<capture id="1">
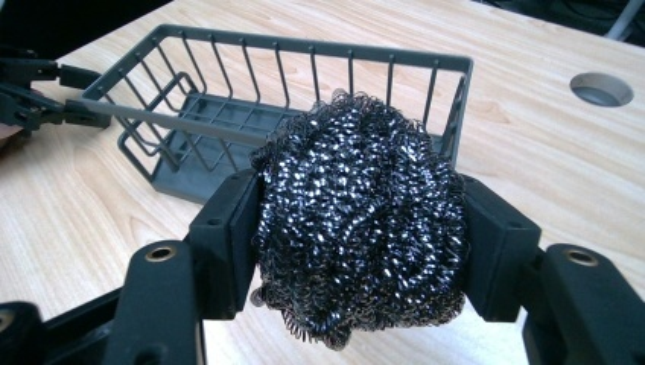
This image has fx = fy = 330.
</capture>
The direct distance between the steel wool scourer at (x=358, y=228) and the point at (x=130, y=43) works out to 49.6 cm.
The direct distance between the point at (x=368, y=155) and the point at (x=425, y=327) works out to 16.6 cm.
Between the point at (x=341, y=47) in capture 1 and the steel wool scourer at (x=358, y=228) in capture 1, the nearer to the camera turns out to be the steel wool scourer at (x=358, y=228) in capture 1.
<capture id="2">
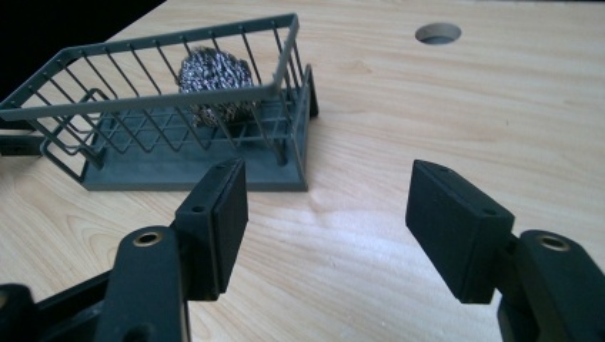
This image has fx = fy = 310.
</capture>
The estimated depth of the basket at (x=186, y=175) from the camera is 27.4 cm.
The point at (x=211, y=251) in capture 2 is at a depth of 7.0 cm.
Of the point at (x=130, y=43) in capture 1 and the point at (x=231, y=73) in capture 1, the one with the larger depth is the point at (x=130, y=43) in capture 1.
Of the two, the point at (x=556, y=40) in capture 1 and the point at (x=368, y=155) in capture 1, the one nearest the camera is the point at (x=368, y=155) in capture 1.
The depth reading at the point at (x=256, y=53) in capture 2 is 41.4 cm.
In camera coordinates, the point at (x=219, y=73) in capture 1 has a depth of 38.2 cm.
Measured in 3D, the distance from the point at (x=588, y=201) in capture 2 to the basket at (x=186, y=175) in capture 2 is 30.1 cm.
